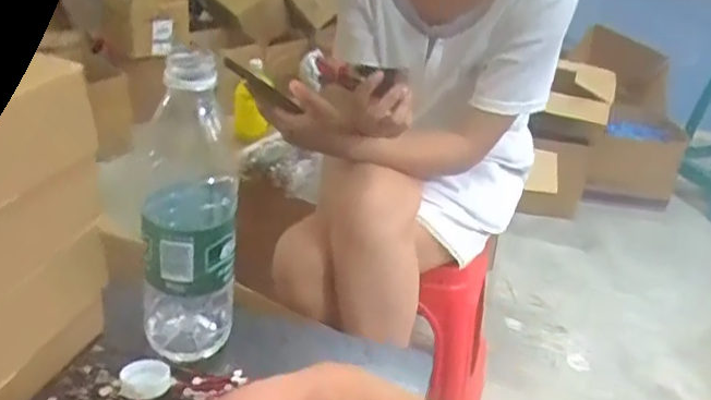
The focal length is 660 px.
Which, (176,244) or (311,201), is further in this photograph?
(311,201)

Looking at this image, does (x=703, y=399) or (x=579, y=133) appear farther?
(x=579, y=133)

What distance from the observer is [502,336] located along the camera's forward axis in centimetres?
161.1

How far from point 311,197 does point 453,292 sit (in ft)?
1.370

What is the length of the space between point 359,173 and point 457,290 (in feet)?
1.169

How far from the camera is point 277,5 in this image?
9.005 ft

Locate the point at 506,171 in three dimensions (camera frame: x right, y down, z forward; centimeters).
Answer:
(25.4, -4.8, 110.4)

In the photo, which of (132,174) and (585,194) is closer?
(132,174)

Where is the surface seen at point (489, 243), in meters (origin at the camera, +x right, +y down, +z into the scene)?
(0.226, 0.074, 1.112)

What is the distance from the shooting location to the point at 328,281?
0.979m

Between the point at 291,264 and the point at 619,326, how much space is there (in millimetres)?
983

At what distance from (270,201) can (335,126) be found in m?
0.611

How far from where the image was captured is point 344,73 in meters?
0.752

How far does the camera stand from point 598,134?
1961 mm

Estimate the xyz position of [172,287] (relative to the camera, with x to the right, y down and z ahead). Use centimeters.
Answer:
(-12.6, 6.0, 45.1)

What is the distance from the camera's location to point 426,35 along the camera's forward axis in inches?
38.55

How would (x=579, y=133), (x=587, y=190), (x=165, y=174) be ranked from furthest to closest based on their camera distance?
(x=587, y=190) > (x=579, y=133) > (x=165, y=174)

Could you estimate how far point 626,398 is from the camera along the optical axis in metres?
1.538

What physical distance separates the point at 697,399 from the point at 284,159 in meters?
1.099

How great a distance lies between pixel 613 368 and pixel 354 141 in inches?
39.96

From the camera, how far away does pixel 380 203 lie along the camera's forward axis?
0.921 metres

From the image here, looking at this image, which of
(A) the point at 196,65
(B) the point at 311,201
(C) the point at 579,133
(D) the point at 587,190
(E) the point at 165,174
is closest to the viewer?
(A) the point at 196,65

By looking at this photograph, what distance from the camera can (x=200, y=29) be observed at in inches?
101.02
